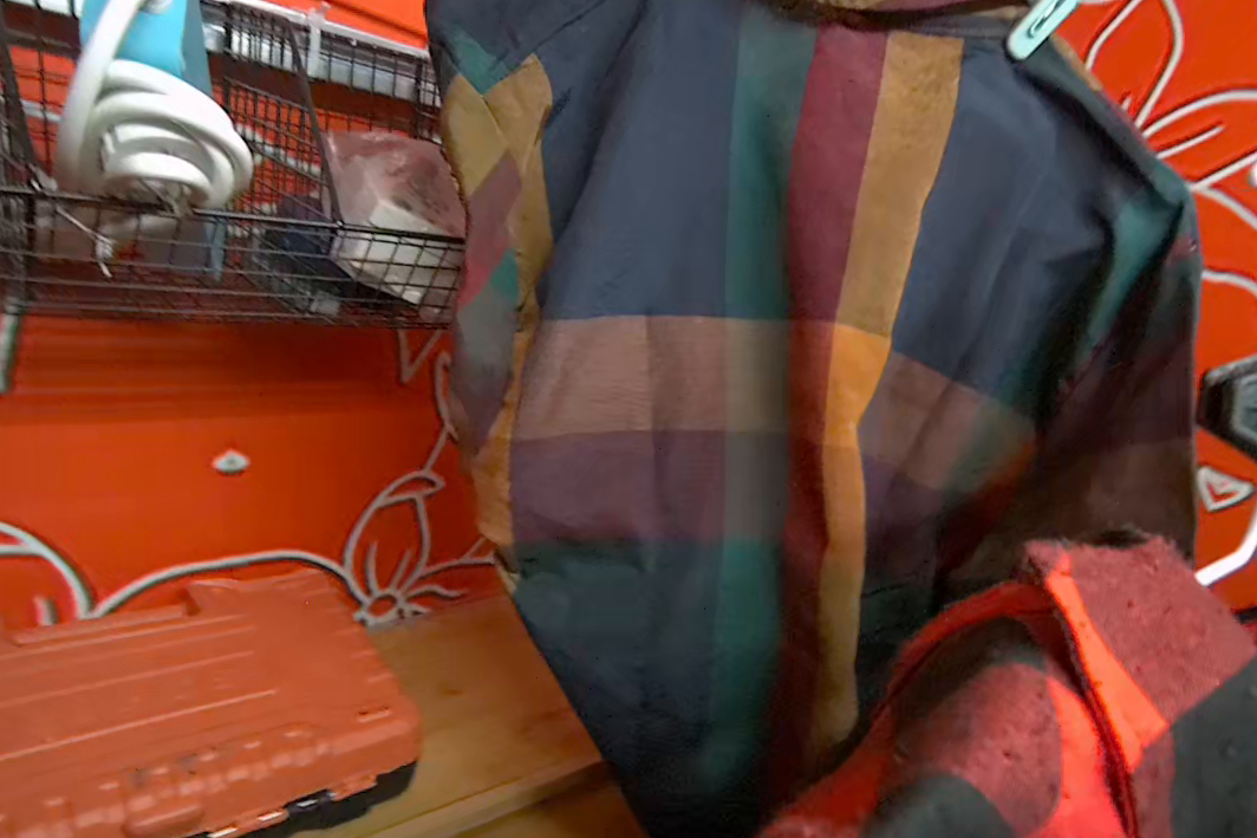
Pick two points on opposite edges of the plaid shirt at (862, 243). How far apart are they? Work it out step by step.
Actual size ≈ 34.5 cm
Edges: (473, 476), (1105, 99)
Size in pixels = √((1105 - 473)² + (476 - 99)²) = 736 px
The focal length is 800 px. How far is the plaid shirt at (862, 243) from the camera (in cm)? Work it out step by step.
Depth = focal length · actual size / size in pixels = 800 · 34.5 / 736 = 37.5 cm
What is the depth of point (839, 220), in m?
0.360
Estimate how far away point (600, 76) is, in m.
0.362
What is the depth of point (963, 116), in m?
0.369
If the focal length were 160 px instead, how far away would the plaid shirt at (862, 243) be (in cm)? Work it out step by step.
Depth = focal length · actual size / size in pixels = 160 · 34.5 / 736 = 7.5 cm
